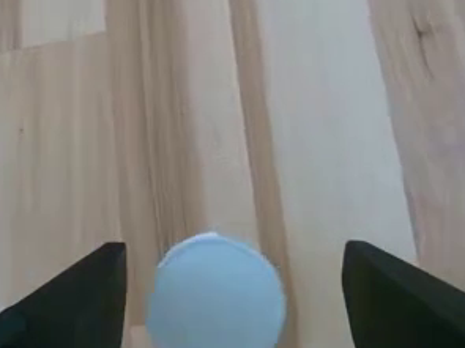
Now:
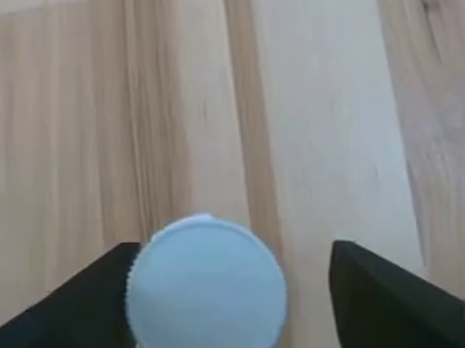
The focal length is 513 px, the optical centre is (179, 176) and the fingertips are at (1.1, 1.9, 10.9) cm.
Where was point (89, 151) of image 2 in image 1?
[109, 171]
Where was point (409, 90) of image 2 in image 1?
[404, 111]
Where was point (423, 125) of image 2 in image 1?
[418, 144]
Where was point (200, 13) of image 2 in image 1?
[210, 41]
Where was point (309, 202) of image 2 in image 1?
[313, 215]
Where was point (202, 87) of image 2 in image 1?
[212, 106]
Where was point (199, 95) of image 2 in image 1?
[209, 114]
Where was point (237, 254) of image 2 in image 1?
[239, 267]
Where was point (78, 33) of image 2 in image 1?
[98, 63]
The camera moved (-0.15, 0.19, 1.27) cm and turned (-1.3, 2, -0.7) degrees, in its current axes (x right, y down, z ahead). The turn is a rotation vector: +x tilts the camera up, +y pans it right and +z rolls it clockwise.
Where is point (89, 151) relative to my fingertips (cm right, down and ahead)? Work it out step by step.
Match in image 1: (109, 171)
Lens distortion: small
Without the rotation = (109, 171) rotated by (1.3, -2, 0.7) degrees = (91, 158)
Shift in y = 158 − 151 = 7 px, too small to triangulate
Depth by eye ≈ 15.8 cm
Right of the camera = (x − centre x) × depth / focal length = (89 − 179) × 15.8 / 513 = -2.8 cm
Down from the camera = (y − centre y) × depth / focal length = (151 − 176) × 15.8 / 513 = -0.8 cm
Offset = (right, down, depth) − fingertips = (-2.8, -0.8, 15.8) − (1.1, 1.9, 10.9) = (-3.9, -2.7, 4.9) cm
Between the fingers? no
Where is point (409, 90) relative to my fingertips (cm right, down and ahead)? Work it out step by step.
Match in image 1: (404, 111)
Lens distortion: small
Without the rotation = (404, 111) rotated by (1.3, -2, 0.7) degrees = (384, 103)
Shift in x = 384 − 409 = -25 px
Pixels from centre = 384 − 179 = 205 px
Depth = (focal length × move right − pixels from centre × move ahead) / shift = (513 × (-0.15) − 205 × 1.27) / (-25) = (-76.95 − 260.35) / (-25) = -337.3 / (-25) = 13.5 cm
Right of the camera = (x − centre x) × depth / focal length = (409 − 179) × 13.5 / 513 = 6.1 cm
Down from the camera = (y − centre y) × depth / focal length = (90 − 176) × 13.5 / 513 = -2.3 cm
Offset = (right, down, depth) − fingertips = (6.1, -2.3, 13.5) − (1.1, 1.9, 10.9) = (5.0, -4.2, 2.6) cm
Between the fingers? no
